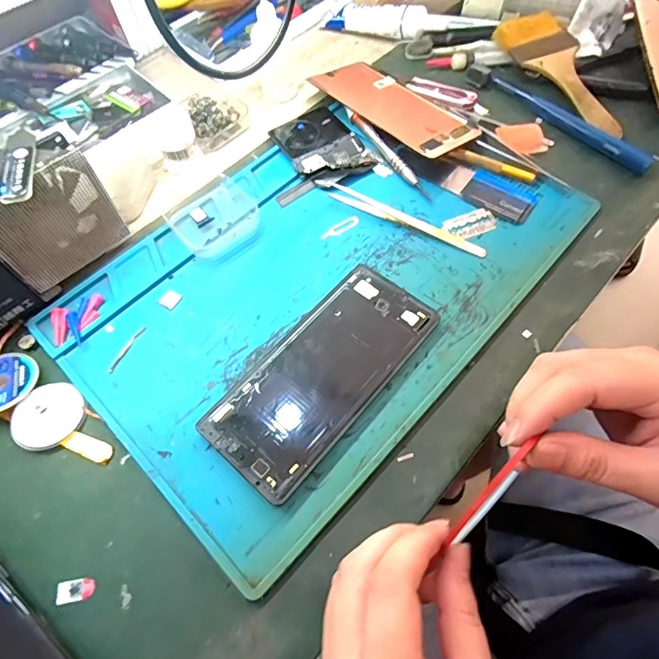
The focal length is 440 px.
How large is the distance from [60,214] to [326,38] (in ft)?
1.144

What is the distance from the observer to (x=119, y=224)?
333mm

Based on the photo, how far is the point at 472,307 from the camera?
12.29 inches

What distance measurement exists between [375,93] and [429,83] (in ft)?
0.201

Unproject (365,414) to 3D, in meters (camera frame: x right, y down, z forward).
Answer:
(0.023, 0.054, 0.279)

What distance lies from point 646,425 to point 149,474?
267 mm

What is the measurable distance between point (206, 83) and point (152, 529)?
40.9cm

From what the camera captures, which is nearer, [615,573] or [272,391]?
[272,391]

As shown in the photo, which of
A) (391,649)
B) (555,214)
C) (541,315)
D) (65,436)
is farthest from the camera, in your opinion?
(555,214)

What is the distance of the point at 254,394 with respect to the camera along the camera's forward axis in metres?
0.279

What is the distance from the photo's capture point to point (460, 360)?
294 millimetres

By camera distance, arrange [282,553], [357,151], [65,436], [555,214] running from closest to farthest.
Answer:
[282,553]
[65,436]
[555,214]
[357,151]

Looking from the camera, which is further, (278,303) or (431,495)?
(278,303)

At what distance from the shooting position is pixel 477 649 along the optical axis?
0.612 feet

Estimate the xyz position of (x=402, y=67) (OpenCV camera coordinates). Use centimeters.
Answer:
(7.4, -26.2, 43.7)

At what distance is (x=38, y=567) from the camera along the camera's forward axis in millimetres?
244

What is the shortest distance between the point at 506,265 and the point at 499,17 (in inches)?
12.26

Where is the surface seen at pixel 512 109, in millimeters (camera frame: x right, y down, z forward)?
(174, -210, 415)

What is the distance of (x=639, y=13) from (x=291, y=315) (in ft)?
1.532

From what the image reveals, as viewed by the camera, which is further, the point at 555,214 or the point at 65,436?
the point at 555,214

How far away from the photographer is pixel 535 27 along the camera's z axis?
0.438m

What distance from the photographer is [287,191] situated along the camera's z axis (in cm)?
36.7

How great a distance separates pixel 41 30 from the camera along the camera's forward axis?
46.5 centimetres
